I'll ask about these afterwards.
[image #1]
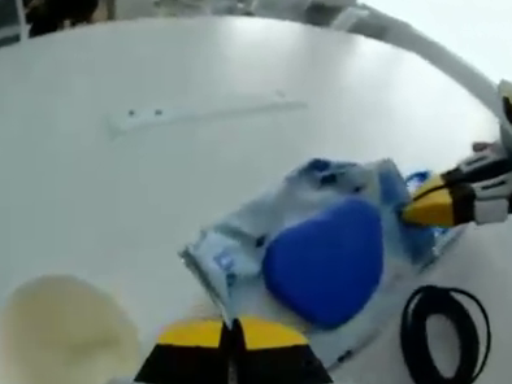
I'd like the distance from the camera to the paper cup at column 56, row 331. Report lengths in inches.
Close to 2.9 inches.
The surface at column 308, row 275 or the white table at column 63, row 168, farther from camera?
The white table at column 63, row 168 lies farther out.
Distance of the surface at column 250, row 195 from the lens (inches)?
Maybe 10.0 inches.
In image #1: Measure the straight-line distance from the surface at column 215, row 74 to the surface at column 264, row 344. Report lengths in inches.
Just about 16.8 inches.
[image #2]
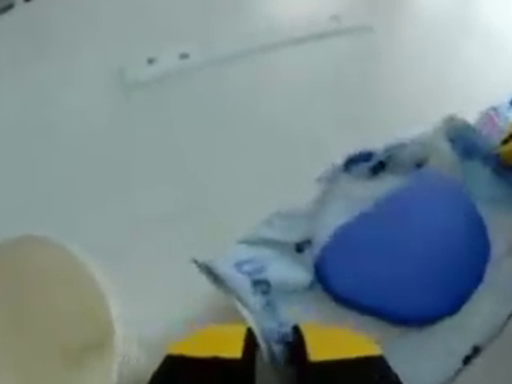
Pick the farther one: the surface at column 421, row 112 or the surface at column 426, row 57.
That's the surface at column 426, row 57.
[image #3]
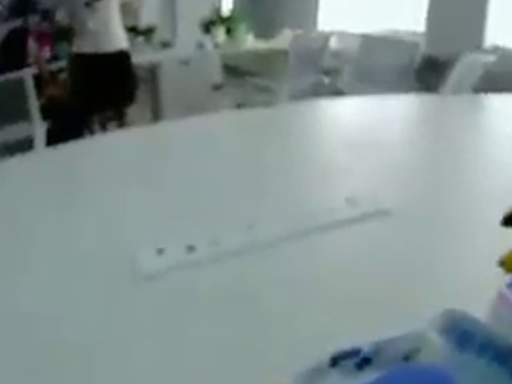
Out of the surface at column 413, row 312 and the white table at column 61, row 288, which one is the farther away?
The white table at column 61, row 288, I'd say.
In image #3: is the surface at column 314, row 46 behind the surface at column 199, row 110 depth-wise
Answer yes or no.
No
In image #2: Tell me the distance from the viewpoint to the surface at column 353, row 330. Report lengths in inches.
Approximately 5.4 inches.
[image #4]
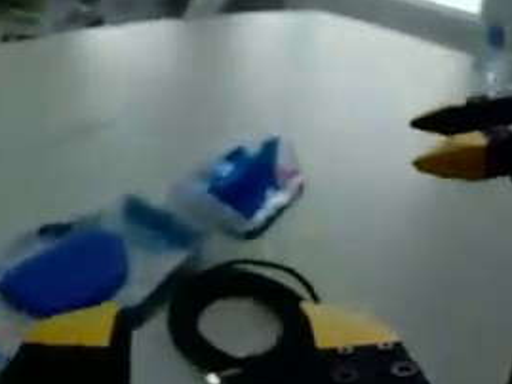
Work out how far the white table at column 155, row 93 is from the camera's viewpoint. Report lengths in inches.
Its depth is about 26.0 inches.
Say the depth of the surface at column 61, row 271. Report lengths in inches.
I'd estimate 11.3 inches.
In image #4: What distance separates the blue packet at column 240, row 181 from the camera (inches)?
I'd estimate 15.9 inches.
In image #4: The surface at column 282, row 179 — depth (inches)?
18.3 inches.
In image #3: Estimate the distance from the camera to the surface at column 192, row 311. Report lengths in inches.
It's 12.5 inches away.
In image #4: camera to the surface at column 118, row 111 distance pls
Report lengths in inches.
Somewhere near 22.9 inches.
